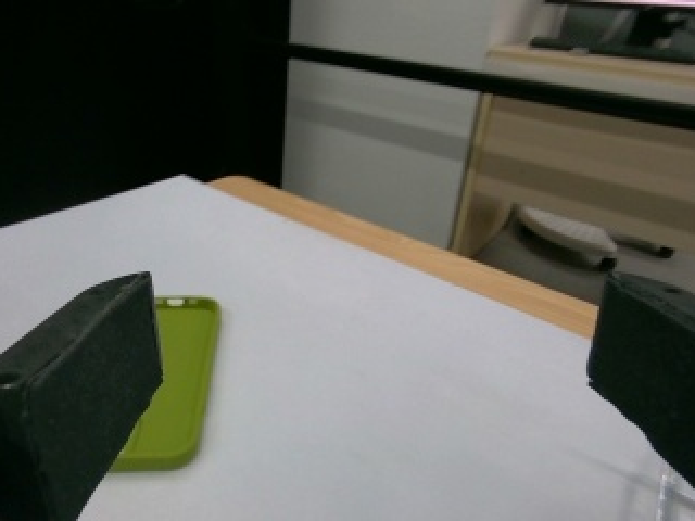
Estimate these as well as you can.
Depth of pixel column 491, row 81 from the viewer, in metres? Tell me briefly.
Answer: Somewhere near 1.05 metres.
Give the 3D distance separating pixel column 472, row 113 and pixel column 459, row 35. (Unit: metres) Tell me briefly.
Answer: Best guess: 0.22 metres.
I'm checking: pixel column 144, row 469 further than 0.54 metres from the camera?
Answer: no
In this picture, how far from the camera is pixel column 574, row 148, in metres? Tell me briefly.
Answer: Estimated at 1.31 metres.
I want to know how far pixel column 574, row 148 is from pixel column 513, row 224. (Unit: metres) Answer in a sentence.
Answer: My estimate is 0.80 metres.
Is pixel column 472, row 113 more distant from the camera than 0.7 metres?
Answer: yes
